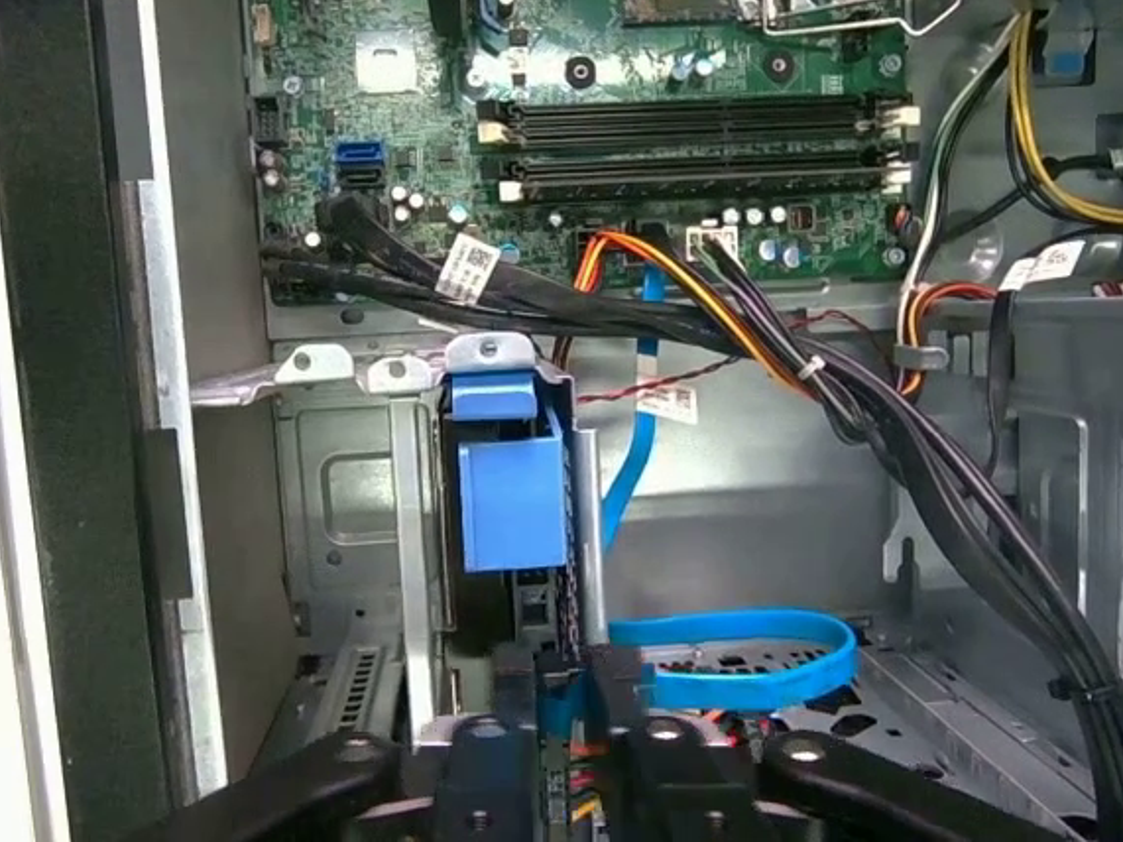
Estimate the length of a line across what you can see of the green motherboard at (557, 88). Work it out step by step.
Real span ≈ 24.4 cm
Endpoints: (250, 88), (905, 88)
Span in pixels = 905 - 250 = 655 px
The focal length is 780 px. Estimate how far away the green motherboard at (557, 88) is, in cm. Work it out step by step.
Distance = focal length · real span / span in pixels = 780 · 24.4 / 655 = 29.1 cm
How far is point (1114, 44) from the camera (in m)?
0.308
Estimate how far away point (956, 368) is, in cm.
26.6
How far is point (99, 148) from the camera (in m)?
0.131
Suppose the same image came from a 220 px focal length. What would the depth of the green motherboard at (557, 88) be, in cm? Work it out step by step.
Distance = focal length · real span / span in pixels = 220 · 24.4 / 655 = 8.2 cm
